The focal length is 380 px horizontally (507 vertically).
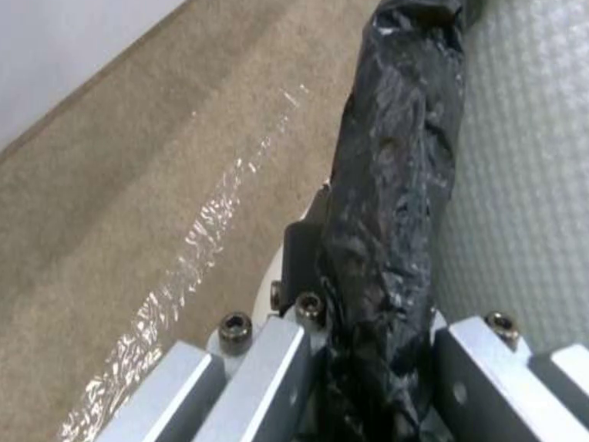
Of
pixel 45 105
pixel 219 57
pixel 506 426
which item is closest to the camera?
pixel 506 426

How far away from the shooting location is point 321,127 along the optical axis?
2.106 feet

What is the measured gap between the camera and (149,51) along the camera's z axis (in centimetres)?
61.8

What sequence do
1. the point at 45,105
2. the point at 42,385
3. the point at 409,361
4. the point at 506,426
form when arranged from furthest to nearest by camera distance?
the point at 45,105 > the point at 42,385 > the point at 409,361 > the point at 506,426

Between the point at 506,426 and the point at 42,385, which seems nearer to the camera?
the point at 506,426

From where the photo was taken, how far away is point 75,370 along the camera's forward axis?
41.9 centimetres

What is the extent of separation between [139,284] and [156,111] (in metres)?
0.213

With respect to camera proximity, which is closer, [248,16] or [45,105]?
[45,105]

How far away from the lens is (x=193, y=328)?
1.518 feet

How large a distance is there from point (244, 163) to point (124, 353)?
0.257 meters

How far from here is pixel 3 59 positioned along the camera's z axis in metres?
0.461

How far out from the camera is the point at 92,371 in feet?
1.384

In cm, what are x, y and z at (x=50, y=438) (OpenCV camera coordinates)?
(-24.7, 16.5, 38.9)

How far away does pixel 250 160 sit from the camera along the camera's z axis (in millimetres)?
580

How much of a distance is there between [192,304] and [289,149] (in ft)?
0.794

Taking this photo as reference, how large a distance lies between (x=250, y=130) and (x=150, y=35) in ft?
0.698

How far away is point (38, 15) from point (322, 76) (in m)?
0.430

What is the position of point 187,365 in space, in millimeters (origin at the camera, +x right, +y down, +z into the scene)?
(-22, 23, 80)

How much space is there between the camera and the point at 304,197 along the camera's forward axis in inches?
22.67

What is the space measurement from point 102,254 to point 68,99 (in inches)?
7.72

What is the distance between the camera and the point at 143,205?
51.2 centimetres

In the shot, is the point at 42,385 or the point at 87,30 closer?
the point at 42,385

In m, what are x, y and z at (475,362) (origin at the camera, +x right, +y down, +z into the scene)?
(0.037, 0.022, 0.076)
